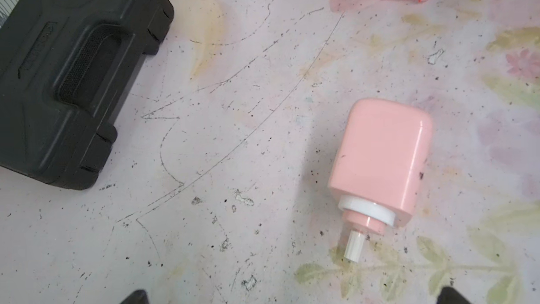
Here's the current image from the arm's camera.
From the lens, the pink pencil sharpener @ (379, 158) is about 18.1 centimetres away.
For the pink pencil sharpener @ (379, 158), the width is 5.1 centimetres.
